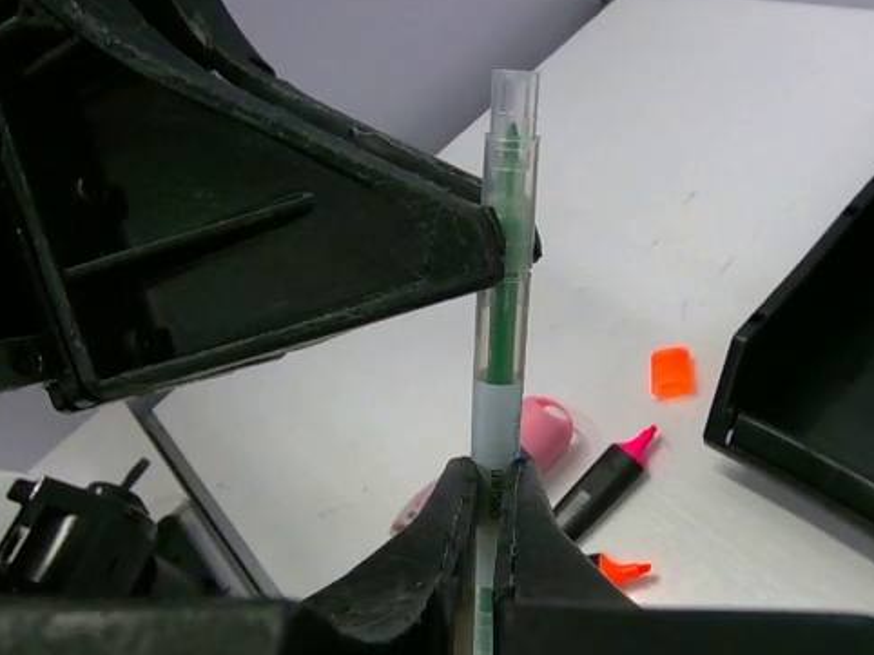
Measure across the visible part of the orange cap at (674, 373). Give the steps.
True size ≈ 3.4 cm
Endpoints: (674, 347), (674, 398)
Size in the image = 398 - 347 = 51 px
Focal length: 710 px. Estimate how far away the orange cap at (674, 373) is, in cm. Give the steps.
Distance from the camera = focal length × true size / size in the image = 710 × 3.4 / 51 = 47.3 cm
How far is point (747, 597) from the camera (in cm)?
37.4
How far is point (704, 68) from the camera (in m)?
0.667
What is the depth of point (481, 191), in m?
0.127
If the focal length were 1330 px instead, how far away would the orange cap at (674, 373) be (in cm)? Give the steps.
Distance from the camera = focal length × true size / size in the image = 1330 × 3.4 / 51 = 88.7 cm
